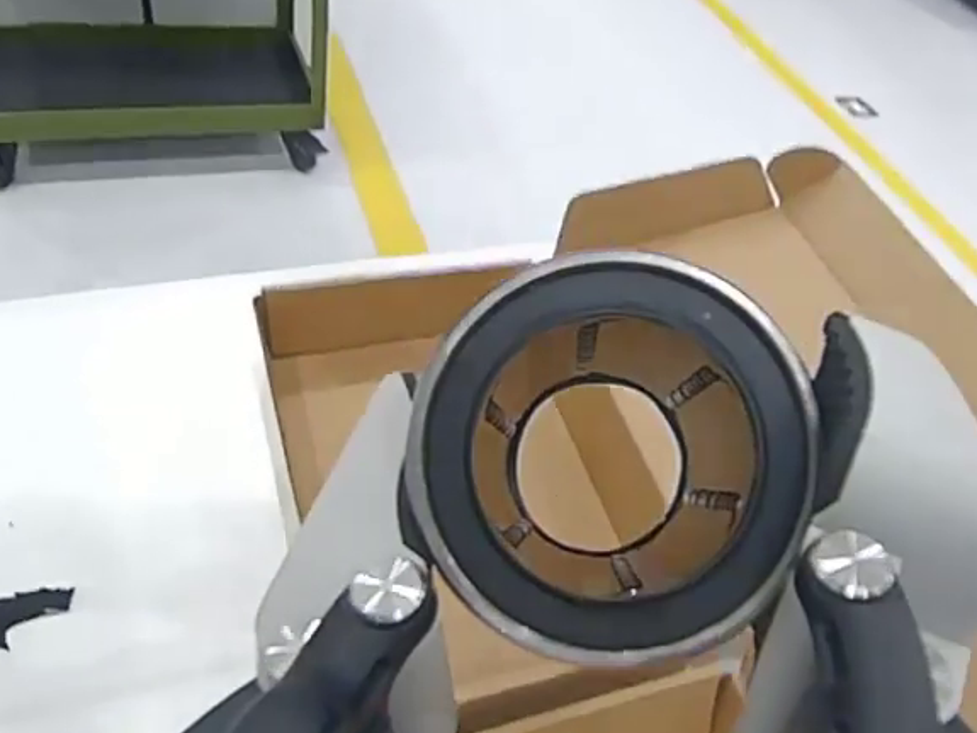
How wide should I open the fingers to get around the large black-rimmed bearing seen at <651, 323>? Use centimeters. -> 5.1 centimeters or so.
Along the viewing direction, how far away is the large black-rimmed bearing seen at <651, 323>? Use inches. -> Around 4.1 inches.
